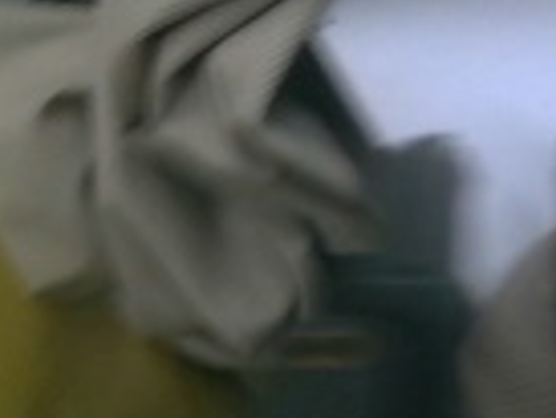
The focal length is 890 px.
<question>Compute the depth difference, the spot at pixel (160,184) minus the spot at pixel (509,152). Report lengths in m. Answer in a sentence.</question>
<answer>Compared with the spot at pixel (509,152), the spot at pixel (160,184) is farther from the lens by 0.069 m.</answer>
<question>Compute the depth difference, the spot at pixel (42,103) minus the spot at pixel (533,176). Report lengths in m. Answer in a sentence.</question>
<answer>Compared with the spot at pixel (533,176), the spot at pixel (42,103) is farther from the lens by 0.094 m.</answer>
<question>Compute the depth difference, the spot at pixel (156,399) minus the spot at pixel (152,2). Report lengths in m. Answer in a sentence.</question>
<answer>Compared with the spot at pixel (152,2), the spot at pixel (156,399) is farther from the lens by 0.068 m.</answer>
